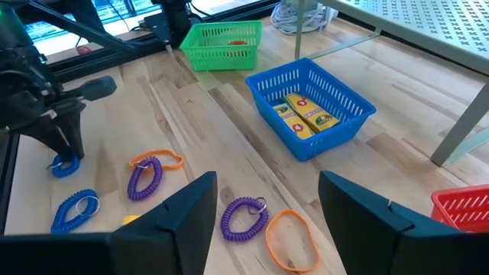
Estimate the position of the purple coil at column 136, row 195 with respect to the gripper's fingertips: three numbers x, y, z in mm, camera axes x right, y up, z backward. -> (-150, -54, -194)
